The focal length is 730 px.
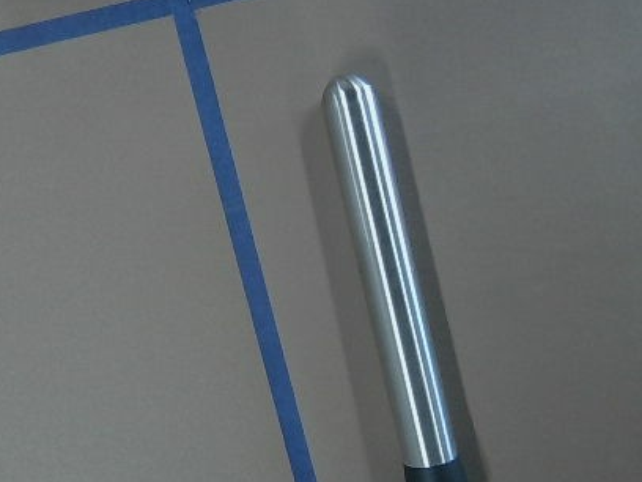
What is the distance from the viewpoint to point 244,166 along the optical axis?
1.076 ft

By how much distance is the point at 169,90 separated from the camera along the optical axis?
32.3cm

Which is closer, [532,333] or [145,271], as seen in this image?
[145,271]

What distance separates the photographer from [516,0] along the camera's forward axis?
341mm

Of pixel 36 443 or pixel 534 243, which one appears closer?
pixel 36 443

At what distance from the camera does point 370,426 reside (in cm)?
33.7

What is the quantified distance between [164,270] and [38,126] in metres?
0.082

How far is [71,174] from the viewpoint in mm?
319

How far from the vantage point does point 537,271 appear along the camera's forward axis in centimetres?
34.5

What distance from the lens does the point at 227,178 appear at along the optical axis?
327 mm

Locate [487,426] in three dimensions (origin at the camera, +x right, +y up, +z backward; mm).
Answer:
(78, -87, -344)

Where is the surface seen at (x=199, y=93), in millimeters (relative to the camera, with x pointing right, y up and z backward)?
(-54, 65, -325)

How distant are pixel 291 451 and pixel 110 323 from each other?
101mm

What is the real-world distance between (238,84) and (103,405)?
15.6 centimetres

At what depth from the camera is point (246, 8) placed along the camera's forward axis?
327 millimetres

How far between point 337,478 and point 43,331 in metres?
0.149

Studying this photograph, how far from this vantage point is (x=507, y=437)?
13.60 inches

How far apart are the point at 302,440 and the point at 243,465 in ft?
0.098

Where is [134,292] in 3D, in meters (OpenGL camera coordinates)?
(-0.083, -0.023, -0.323)

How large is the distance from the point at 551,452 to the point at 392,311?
108 millimetres

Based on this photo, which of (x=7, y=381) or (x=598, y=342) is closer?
(x=7, y=381)
